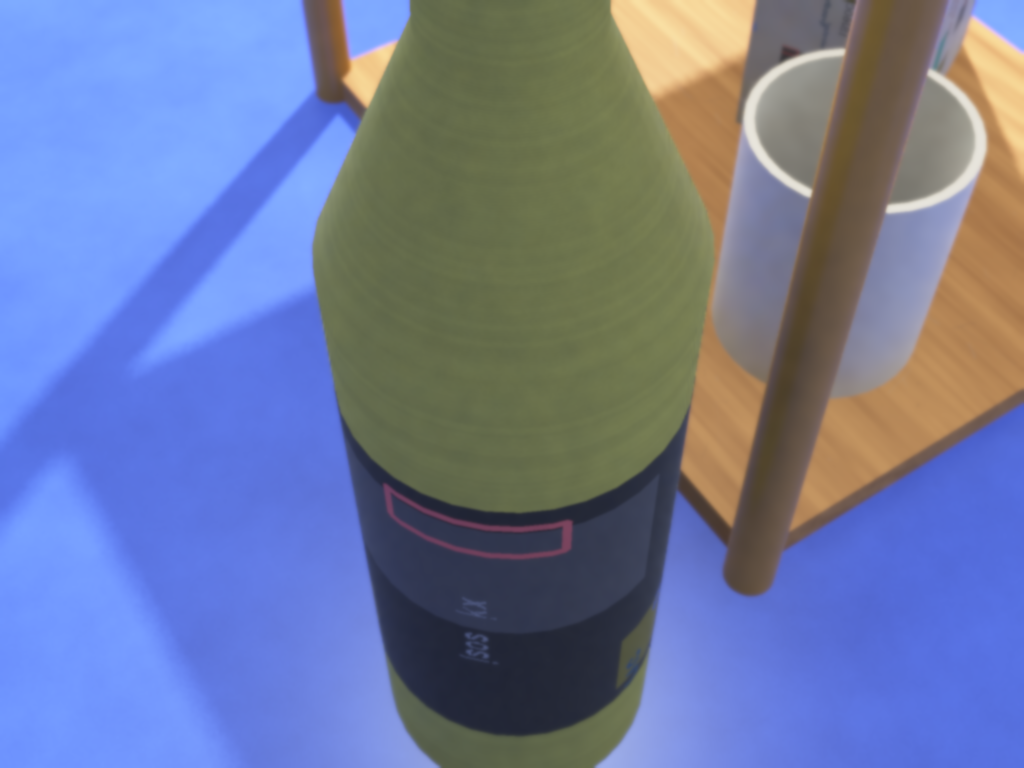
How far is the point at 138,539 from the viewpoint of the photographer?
1.416 feet

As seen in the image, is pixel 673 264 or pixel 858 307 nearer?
pixel 673 264

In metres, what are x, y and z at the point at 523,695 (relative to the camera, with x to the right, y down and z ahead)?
(0.003, 0.076, 0.329)

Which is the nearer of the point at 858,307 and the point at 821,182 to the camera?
the point at 821,182

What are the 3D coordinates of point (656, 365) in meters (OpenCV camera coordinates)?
(0.026, -0.003, 0.240)

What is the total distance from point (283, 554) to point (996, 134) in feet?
1.03

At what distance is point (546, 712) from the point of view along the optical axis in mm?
339

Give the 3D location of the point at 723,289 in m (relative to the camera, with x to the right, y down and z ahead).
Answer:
(0.070, -0.031, 0.447)

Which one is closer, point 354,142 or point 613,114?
point 613,114

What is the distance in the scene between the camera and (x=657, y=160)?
0.747ft

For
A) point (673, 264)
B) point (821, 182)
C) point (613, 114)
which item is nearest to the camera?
point (613, 114)

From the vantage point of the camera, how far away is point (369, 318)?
0.772 feet

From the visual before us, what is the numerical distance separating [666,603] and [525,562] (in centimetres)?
15.0

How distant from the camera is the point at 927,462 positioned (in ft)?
1.47

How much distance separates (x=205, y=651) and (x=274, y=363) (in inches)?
4.34

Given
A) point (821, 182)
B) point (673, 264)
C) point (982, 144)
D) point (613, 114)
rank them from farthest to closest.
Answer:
point (982, 144)
point (821, 182)
point (673, 264)
point (613, 114)

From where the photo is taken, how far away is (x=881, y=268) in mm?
397

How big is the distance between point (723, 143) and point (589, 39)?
326mm

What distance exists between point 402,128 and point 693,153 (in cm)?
31.7

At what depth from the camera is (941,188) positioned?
427 mm

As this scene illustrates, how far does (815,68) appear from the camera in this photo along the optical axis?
0.42m

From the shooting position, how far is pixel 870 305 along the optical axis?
41.0 centimetres

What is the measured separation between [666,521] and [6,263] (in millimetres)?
308
